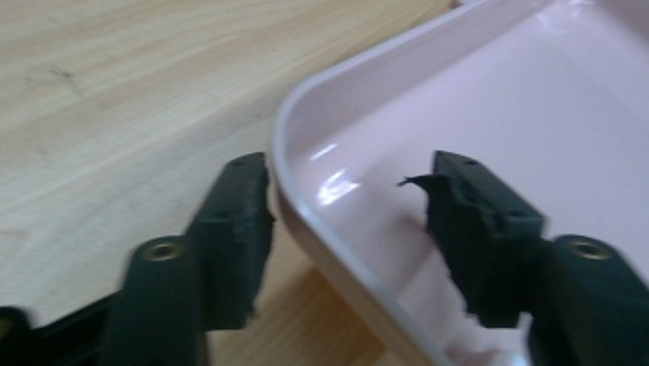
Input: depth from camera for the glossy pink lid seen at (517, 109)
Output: 8 in
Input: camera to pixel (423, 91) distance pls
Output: 8 in
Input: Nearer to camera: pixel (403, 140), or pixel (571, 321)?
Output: pixel (571, 321)
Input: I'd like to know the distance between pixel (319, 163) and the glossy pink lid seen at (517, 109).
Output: 5 in
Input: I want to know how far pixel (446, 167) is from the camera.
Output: 4 in
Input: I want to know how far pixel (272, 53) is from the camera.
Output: 9 in
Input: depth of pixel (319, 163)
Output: 7 in
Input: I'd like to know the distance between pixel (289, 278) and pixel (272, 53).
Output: 5 in
